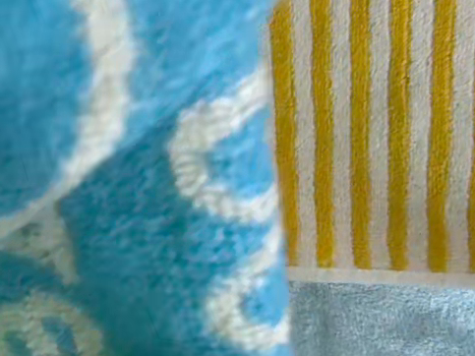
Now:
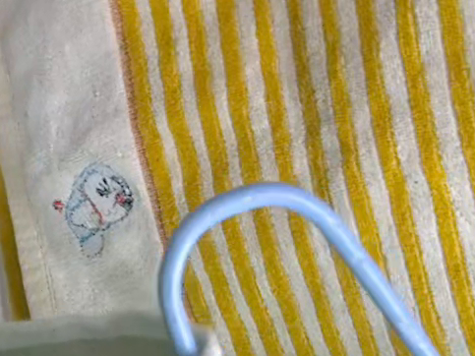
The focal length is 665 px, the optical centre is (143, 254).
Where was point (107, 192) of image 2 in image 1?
out of view
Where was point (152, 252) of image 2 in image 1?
out of view
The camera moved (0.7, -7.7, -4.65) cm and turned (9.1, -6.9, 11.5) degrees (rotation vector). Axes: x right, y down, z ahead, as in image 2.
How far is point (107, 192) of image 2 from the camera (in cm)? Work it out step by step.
Match in image 1: out of view, so can't triangulate
Depth by eye ≈ 34.8 cm
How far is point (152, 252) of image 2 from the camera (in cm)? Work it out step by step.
Match in image 1: out of view, so can't triangulate
Depth by eye ≈ 34.8 cm
